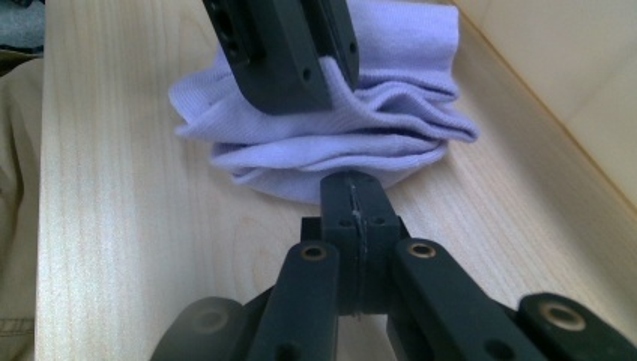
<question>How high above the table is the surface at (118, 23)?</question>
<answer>~0.0 cm.</answer>
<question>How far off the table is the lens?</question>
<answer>~10.8 cm.</answer>
